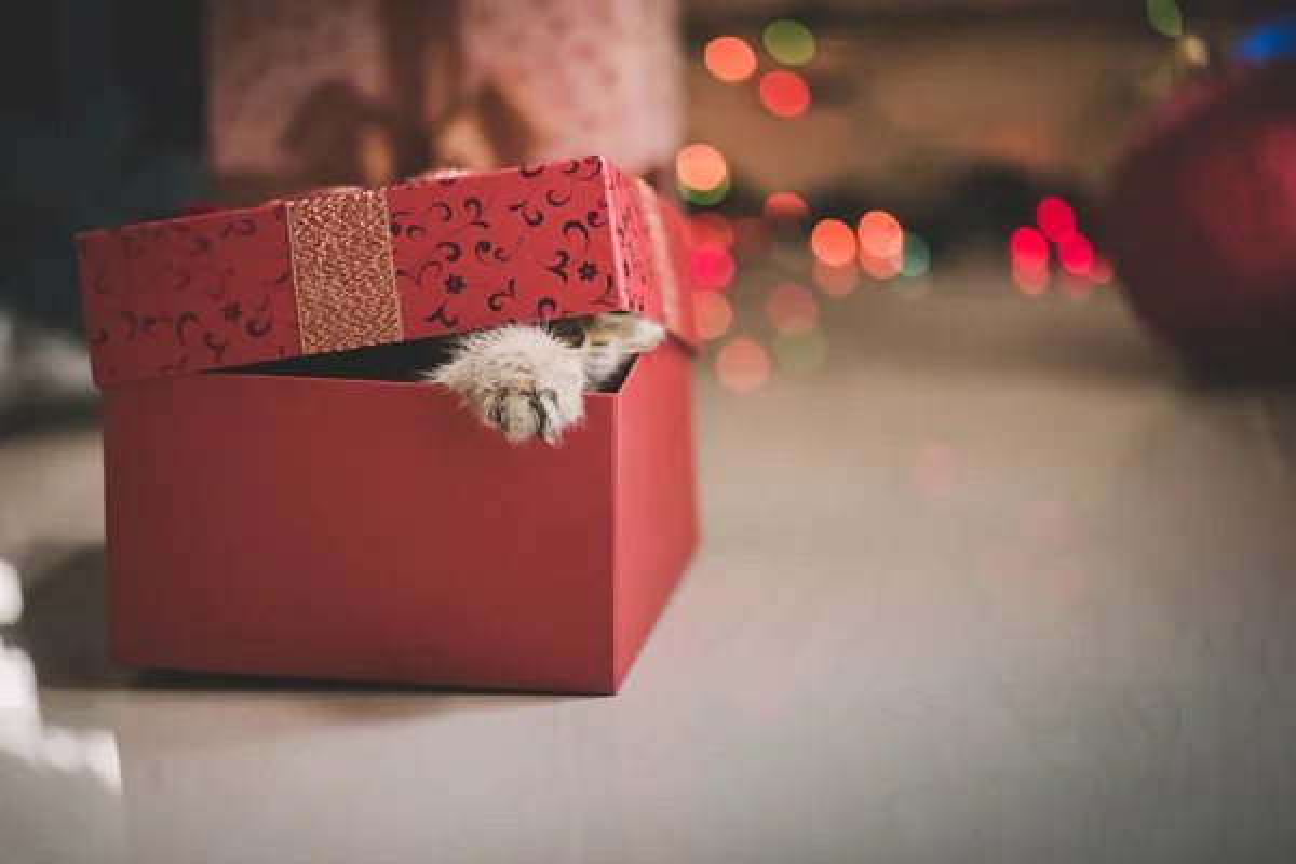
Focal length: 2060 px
Input: Work out how far the gift box lid at <383, 268> is from the camera's viewpoint. Answer in millimeters.
Output: Close to 650 millimetres.
Input: Roughly how long would you say the gift box lid at <383, 268> is? Answer in millimeters.
Output: It measures roughly 190 millimetres.
